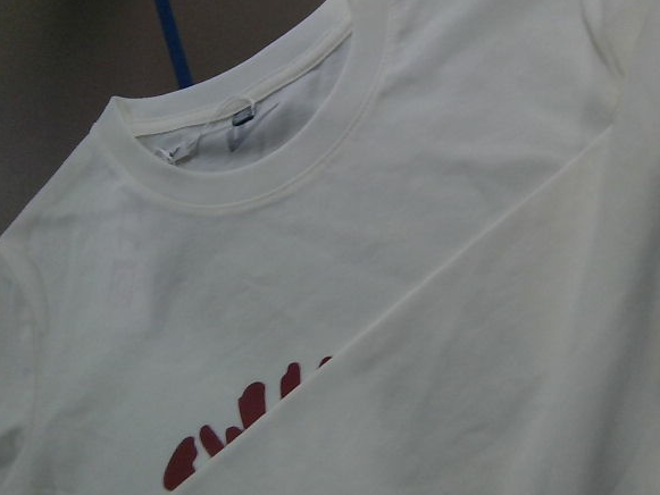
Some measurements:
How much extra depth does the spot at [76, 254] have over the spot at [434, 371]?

The spot at [76, 254] is 3.4 inches farther back.

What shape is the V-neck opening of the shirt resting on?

It's a round neck, not a V-neck.

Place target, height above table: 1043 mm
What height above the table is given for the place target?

The place target is given as 1043 mm above the table.

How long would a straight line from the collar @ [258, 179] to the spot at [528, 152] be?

Roughly 5.7 inches in a straight line.

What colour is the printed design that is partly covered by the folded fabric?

Dark red

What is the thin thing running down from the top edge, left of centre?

A blue strip or line

